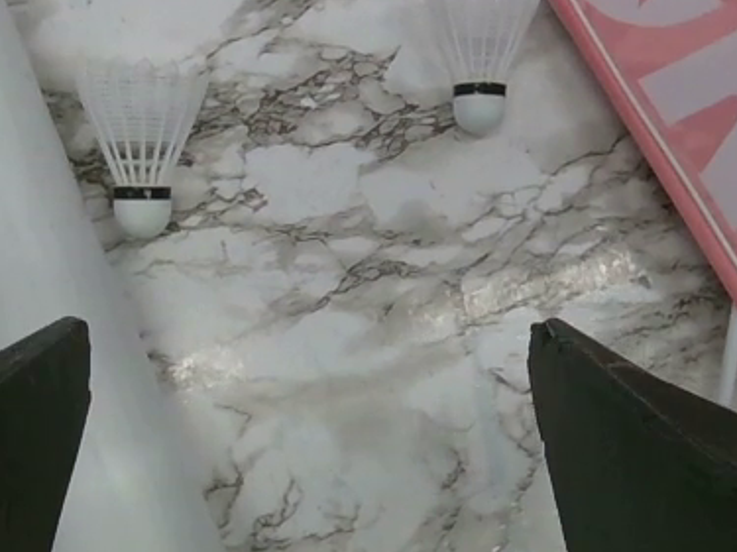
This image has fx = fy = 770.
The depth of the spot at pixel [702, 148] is 37.2 centimeters.
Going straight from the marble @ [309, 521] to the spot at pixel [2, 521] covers 26.0 centimeters.
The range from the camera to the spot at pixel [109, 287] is 31.9 centimeters.
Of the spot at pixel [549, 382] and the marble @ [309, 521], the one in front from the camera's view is the spot at pixel [549, 382].
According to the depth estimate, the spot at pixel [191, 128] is 36.7 centimeters from the camera.
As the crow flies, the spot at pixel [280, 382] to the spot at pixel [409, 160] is 12.9 centimeters.
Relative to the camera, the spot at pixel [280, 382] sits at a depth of 36.6 centimeters.
